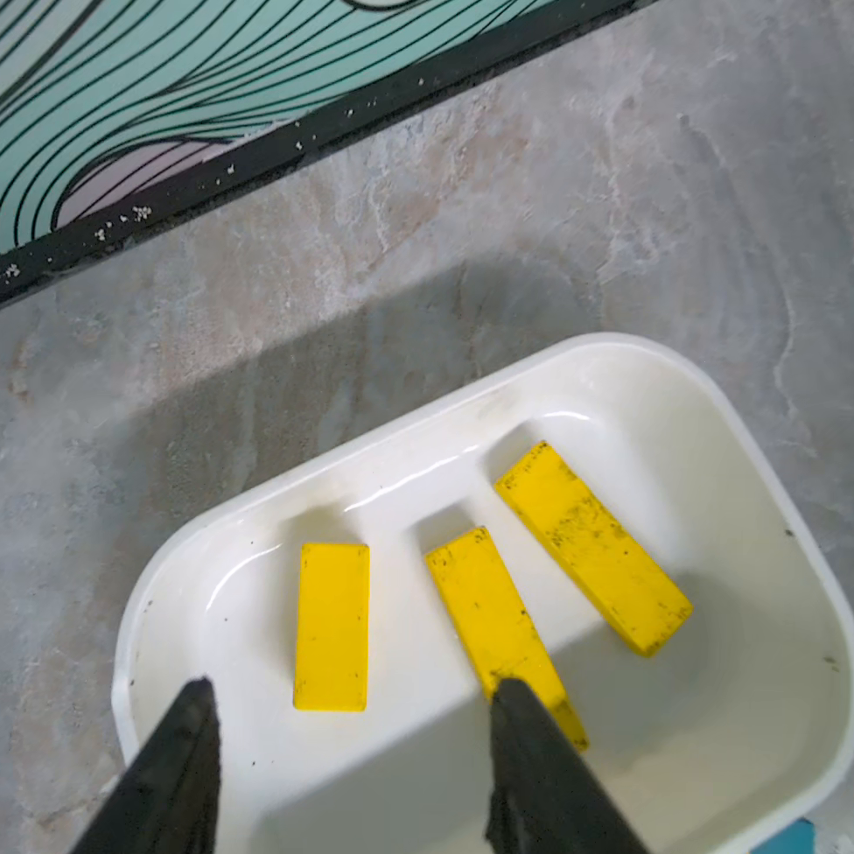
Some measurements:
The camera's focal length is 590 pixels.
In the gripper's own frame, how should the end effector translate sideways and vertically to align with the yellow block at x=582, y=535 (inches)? The gripper should go 4.0in right and 3.6in down.
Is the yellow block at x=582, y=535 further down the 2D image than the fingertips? No.
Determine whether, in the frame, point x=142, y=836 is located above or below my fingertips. Point x=142, y=836 appears below the fingertips in the frame.
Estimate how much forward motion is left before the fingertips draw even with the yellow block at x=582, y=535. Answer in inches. 5.4in ahead.
